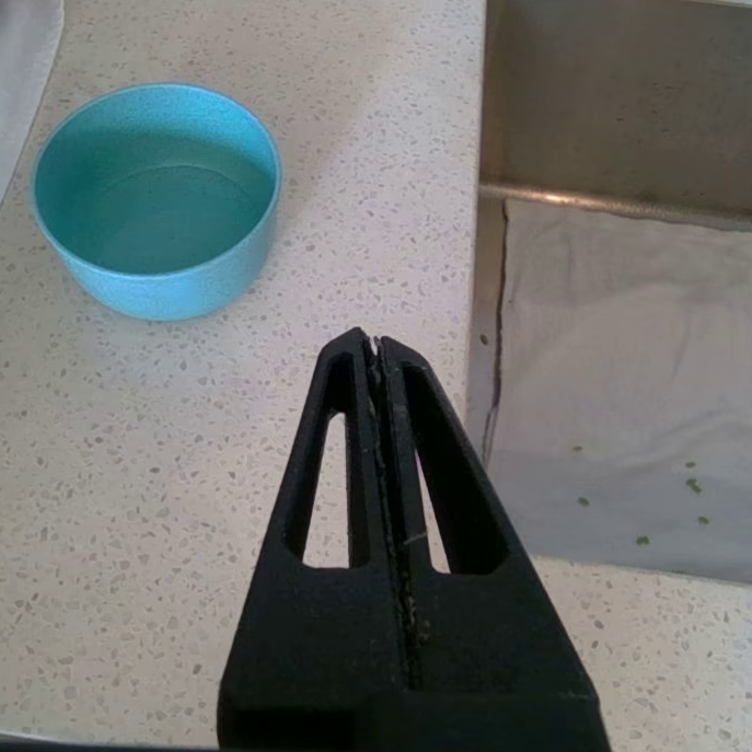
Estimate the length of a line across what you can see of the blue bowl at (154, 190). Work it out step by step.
Physical size ≈ 10.6 cm
Edges: (135, 317), (171, 84)
Apparent size = √((171 − 135)² + (317 − 84)²) = 236 px
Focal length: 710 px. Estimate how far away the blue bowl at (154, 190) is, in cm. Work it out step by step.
Distance from the camera = focal length × physical size ÷ apparent size = 710 × 10.6 ÷ 236 = 31.9 cm
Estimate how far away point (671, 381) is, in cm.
54.3
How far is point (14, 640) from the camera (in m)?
0.284
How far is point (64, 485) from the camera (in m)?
0.310
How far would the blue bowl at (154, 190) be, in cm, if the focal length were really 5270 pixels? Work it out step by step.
Distance from the camera = focal length × physical size ÷ apparent size = 5270 × 10.6 ÷ 236 = 236.7 cm
